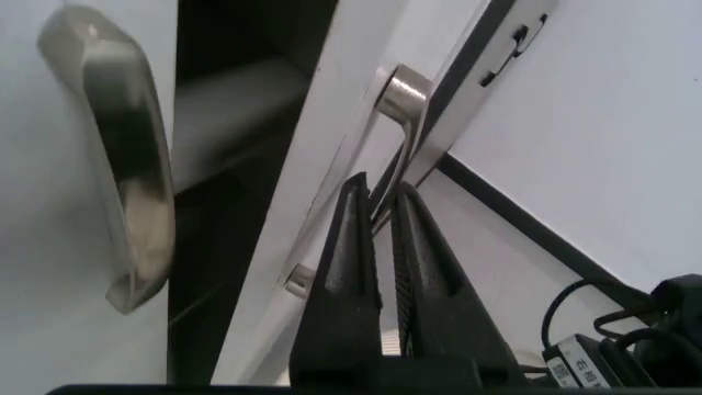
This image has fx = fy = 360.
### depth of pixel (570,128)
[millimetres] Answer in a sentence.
The camera is 1078 millimetres from pixel (570,128).

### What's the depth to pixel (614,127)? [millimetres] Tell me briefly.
Approximately 1016 millimetres.

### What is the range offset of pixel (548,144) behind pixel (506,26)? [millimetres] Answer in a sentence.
Depth difference is 598 millimetres.

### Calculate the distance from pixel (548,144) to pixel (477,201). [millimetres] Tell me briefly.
338 millimetres

